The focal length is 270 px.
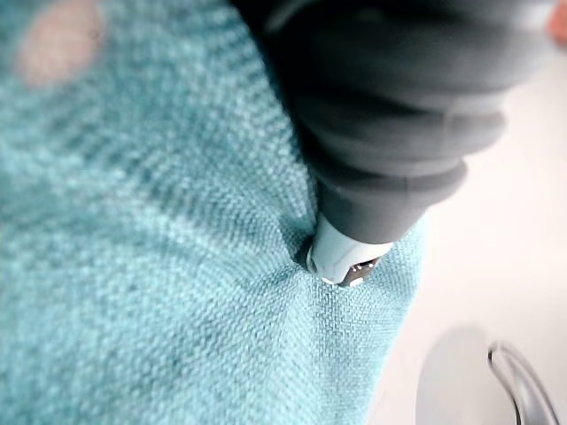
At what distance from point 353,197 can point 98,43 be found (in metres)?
0.075

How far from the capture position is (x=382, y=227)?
85 millimetres

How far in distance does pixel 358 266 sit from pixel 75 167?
0.294 feet

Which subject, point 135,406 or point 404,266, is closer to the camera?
point 135,406

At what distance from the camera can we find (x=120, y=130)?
7.5 centimetres

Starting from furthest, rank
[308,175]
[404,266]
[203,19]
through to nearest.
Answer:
1. [404,266]
2. [308,175]
3. [203,19]

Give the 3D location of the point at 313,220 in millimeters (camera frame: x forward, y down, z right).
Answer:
(92, 0, 8)

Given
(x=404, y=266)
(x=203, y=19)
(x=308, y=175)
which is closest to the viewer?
(x=203, y=19)

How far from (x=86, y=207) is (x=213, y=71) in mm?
52

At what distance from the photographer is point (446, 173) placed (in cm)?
7.4

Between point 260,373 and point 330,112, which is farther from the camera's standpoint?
point 260,373

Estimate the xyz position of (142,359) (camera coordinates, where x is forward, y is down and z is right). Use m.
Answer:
(0.084, 0.043, -0.046)

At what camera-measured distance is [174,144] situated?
8.0 centimetres

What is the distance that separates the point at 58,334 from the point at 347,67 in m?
0.102

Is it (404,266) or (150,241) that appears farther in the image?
(404,266)

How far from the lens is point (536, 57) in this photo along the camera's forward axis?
41 mm

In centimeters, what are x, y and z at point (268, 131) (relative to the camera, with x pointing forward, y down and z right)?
(7.9, -2.6, -0.6)

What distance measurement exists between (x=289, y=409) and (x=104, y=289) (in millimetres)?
79

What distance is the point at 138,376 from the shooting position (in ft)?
0.264

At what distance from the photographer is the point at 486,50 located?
0.144 ft

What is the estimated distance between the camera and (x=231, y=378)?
0.308ft

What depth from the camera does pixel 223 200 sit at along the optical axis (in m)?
0.088

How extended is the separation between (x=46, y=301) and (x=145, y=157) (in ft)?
0.156
